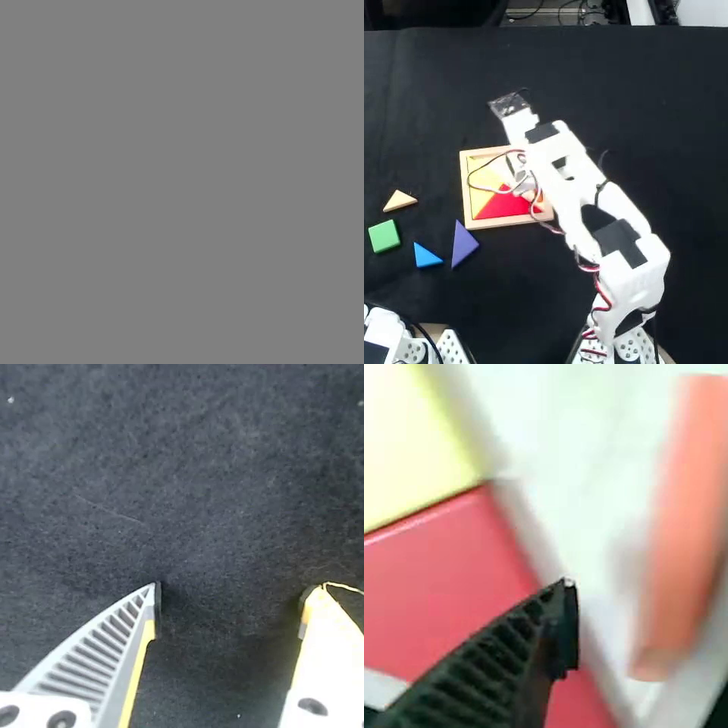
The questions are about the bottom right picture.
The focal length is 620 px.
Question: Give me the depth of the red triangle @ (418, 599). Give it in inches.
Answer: 5.4

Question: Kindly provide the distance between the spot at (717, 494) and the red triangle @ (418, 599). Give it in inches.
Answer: 2.6

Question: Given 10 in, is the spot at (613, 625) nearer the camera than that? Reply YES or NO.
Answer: YES

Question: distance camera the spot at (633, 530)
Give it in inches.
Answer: 5.1

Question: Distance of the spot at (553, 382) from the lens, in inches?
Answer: 4.7

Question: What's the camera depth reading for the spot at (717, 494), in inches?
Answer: 4.6

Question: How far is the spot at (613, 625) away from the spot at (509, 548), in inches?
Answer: 1.2

